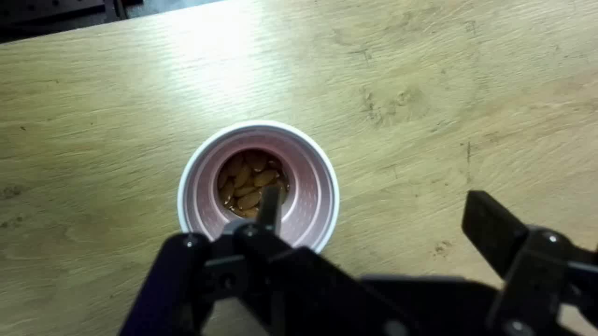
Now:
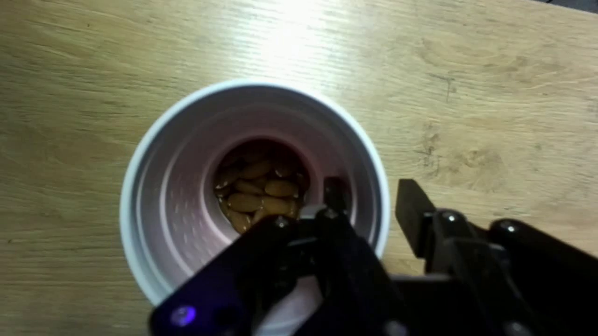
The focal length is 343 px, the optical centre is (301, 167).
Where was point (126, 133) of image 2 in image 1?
[155, 188]
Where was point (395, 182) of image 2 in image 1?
[356, 139]
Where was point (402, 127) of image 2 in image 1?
[345, 98]
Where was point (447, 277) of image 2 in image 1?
on the gripper
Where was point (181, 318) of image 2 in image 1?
on the gripper
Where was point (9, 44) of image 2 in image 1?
[41, 162]
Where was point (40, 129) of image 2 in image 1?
[94, 212]
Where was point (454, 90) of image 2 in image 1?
[370, 57]
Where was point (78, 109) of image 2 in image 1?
[114, 186]
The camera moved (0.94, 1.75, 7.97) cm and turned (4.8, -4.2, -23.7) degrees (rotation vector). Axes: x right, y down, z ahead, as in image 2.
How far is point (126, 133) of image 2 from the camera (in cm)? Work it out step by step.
Match in image 1: (155, 188)
Lens distortion: small
Without the rotation = (155, 188) rotated by (-4.8, 4.2, 23.7) degrees = (181, 161)
Disparity in x = 181 - 126 = 55 px
Pixels from centre = 181 - 301 = -120 px
Depth = (focal length · move right - pixels from centre · move ahead) / disparity = (343 · 0.94 - (-120) · 7.97) / 55 = (322.42 - (-956.4)) / 55 = 1278.82 / 55 = 23.3 cm
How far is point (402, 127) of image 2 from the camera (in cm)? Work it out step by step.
Match in image 1: (345, 98)
Lens distortion: small
Without the rotation = (345, 98) rotated by (-4.8, 4.2, 23.7) degrees = (388, 155)
Disparity in y = 155 - 127 = 28 px
Pixels from centre = 155 - 167 = -12 px
Depth = (focal length · move down - pixels from centre · move ahead) / disparity = (343 · 1.75 - (-12) · 7.97) / 28 = (600.25 - (-95.64)) / 28 = 695.89 / 28 = 24.9 cm
